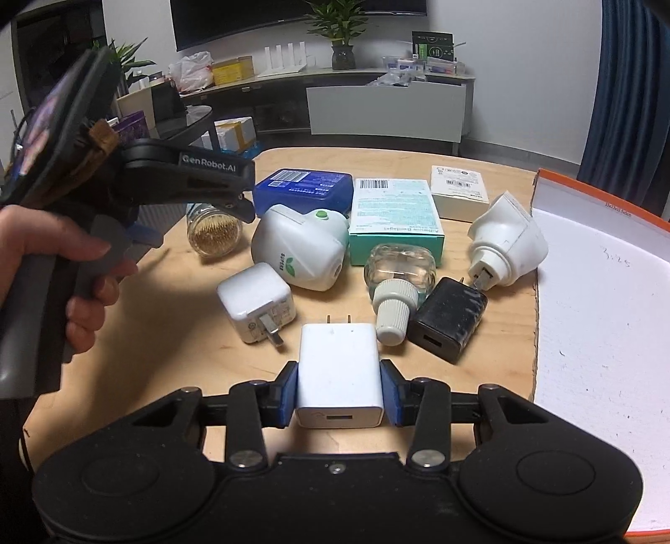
Between the open orange-edged box at 603,314 and the small white carton at 459,197, the one lying at greater depth is the small white carton.
Between the blue plastic case at 302,191 and the black USB charger at 450,320, the one that lies farther from the camera is the blue plastic case.
From the camera's viewpoint, the closer of the flat white USB charger at 338,364 and the teal bandage box at 396,222 is the flat white USB charger.
Of the white cube plug adapter at 256,302 and the green button at 322,215, nearest the camera position is the white cube plug adapter.
